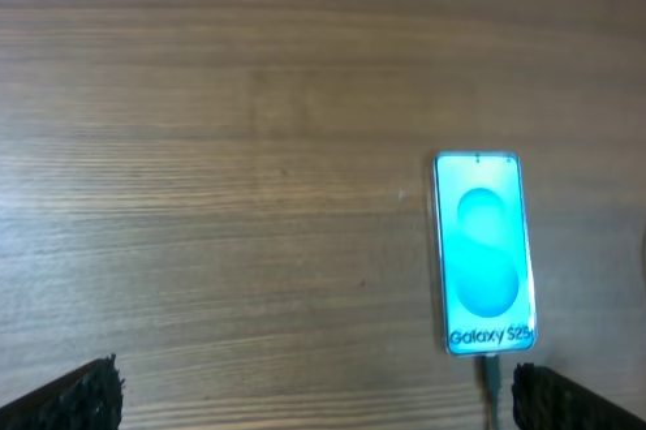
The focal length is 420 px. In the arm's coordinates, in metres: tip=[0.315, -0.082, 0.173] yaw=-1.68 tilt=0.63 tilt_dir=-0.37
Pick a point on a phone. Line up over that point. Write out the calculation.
Phone: pixel (489, 312)
Spot straight below the gripper: (271, 327)
Gap right in the picture ≈ 0.155 m
Gap up in the picture ≈ 0.012 m
Picture right, in the arm's axes = (cos(yaw), sin(yaw)) = (cos(-1.68), sin(-1.68)) = (-0.109, -0.994)
Picture up, in the arm's axes = (-sin(yaw), cos(yaw)) = (0.994, -0.109)
Move = gap right × picture right + gap up × picture up = 0.155 × (-0.109, -0.994) + 0.012 × (0.994, -0.109) = (-0.005, -0.155) m
Target = tip + move = (0.315, -0.082) + (-0.005, -0.155) = (0.310, -0.237) m
Distance to move = √((-0.005)² + (-0.155)²) = 0.155 m
Lined up to begin with (within 0.02 m)? 0.155 ≥ 0.02, so no
